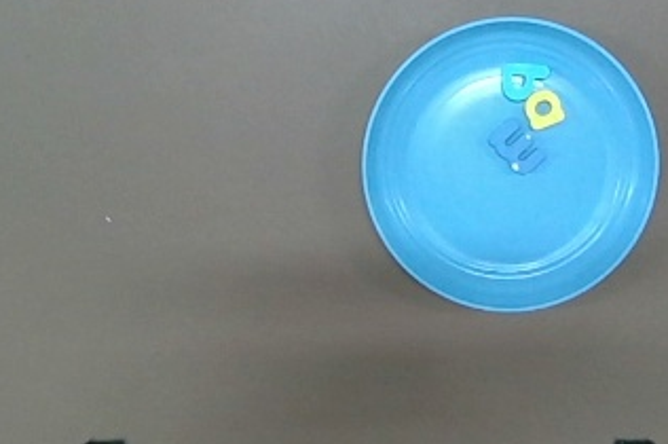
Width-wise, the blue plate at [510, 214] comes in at 20 cm.
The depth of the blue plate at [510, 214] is 57 cm.
